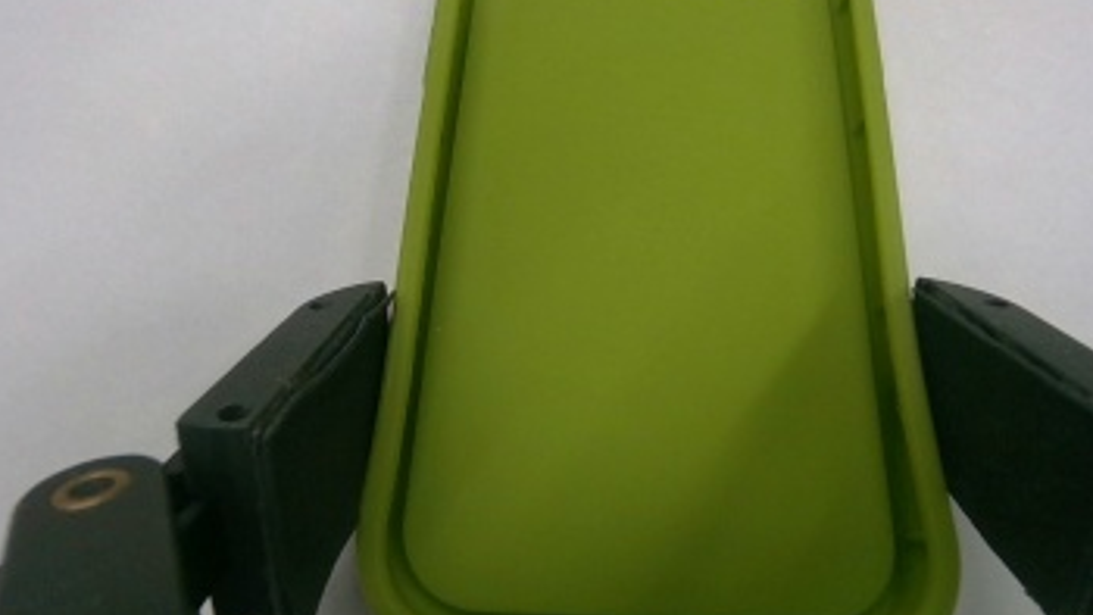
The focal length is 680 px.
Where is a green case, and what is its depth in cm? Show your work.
Pixel: (654, 485)
Opposite edges: (398, 279), (907, 279)
Apparent span = 907 - 398 = 509 px
Physical span ≈ 6.8 cm
Depth = focal length · physical span / apparent span = 680 · 6.8 / 509 = 9.1 cm
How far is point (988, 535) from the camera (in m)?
0.077
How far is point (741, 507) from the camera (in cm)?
8.4
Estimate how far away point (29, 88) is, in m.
0.126
